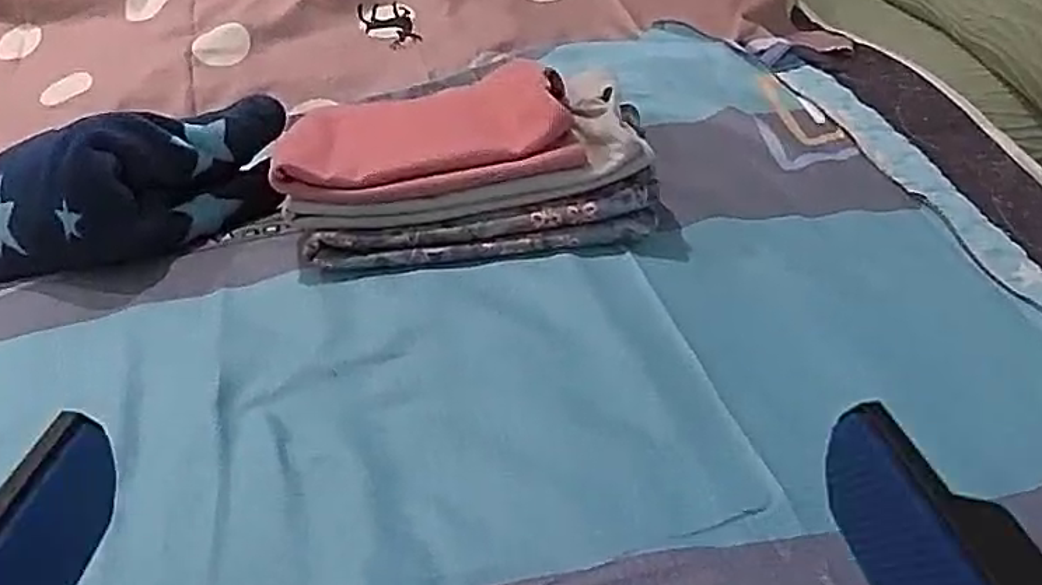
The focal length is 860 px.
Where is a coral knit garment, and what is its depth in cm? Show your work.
Pixel: (500, 128)
Edge pixels: (272, 176), (567, 109)
Size in the image = √((567 - 272)² + (176 - 109)²) = 303 px
Physical size ≈ 18.6 cm
Distance from the camera = focal length × physical size / size in the image = 860 × 18.6 / 303 = 52.8 cm
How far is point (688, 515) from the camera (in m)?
0.321
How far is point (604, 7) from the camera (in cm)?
102.3
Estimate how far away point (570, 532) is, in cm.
31.8
